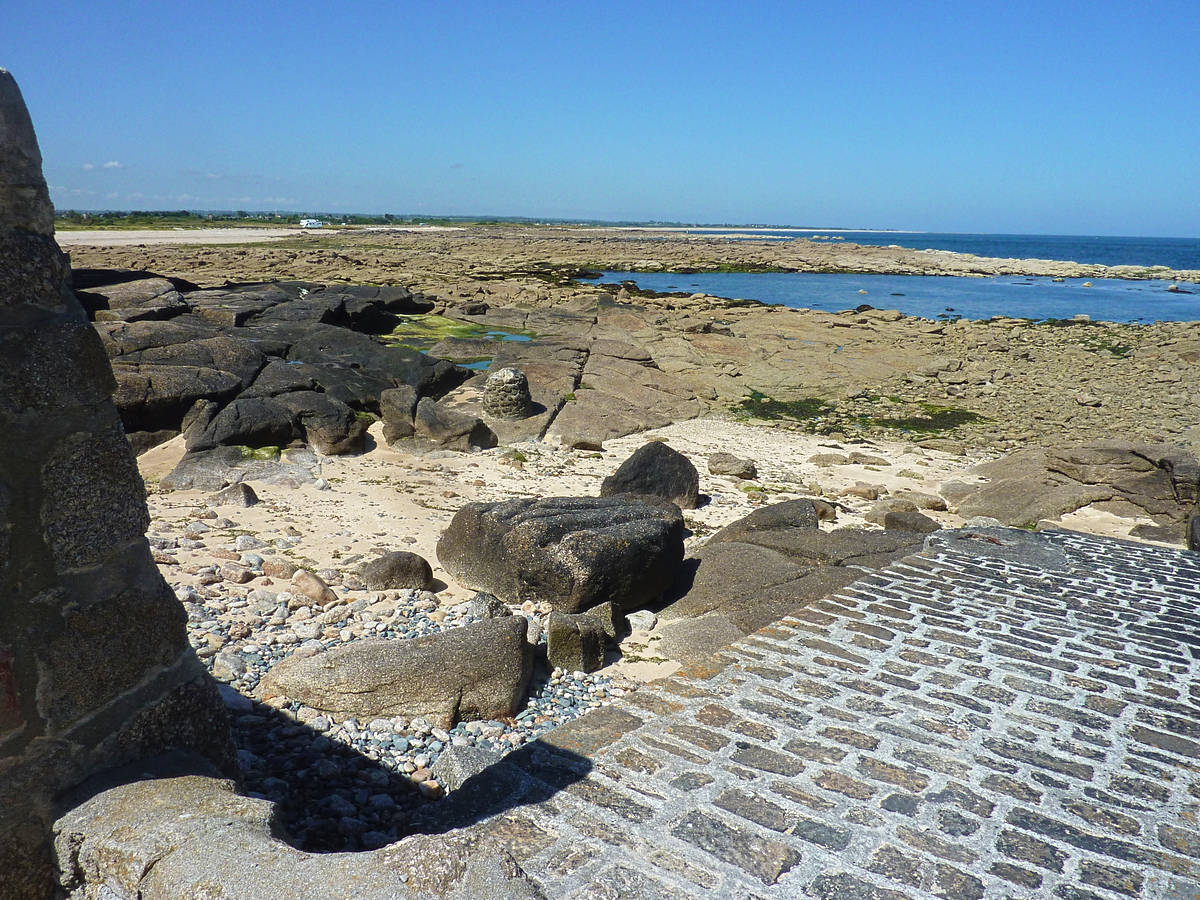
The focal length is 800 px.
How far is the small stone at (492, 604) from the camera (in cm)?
642.6
